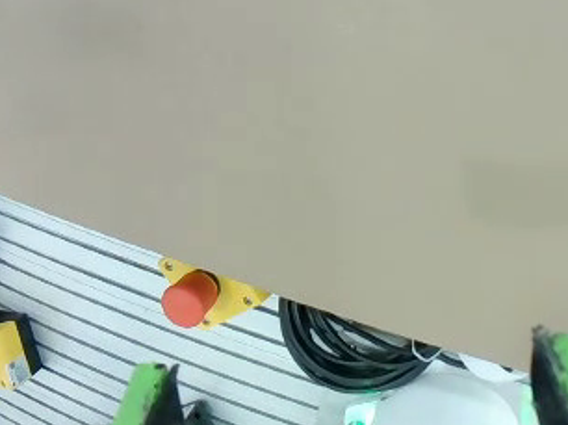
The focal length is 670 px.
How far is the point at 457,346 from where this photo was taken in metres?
0.412

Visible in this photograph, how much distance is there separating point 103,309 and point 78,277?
0.041 m

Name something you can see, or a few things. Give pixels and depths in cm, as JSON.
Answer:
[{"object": "red stop button", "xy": [190, 299], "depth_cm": 51.8}]

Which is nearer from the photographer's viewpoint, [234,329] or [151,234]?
[151,234]

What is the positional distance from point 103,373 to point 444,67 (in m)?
0.533

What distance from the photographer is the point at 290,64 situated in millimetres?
384

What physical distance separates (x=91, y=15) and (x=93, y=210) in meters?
0.137

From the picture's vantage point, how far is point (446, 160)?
14.69 inches

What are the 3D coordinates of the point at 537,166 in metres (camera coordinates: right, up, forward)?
(0.142, 0.026, 0.357)

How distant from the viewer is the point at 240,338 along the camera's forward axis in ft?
2.093

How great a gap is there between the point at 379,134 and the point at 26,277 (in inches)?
19.19

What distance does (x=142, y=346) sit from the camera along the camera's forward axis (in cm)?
68.2

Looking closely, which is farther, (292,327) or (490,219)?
(292,327)

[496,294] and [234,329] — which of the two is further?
[234,329]

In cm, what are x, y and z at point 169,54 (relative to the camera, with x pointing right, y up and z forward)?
(-7.3, 9.7, 40.7)

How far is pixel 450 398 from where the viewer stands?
0.536 meters

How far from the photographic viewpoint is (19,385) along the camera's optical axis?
0.709 meters

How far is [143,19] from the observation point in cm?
40.4
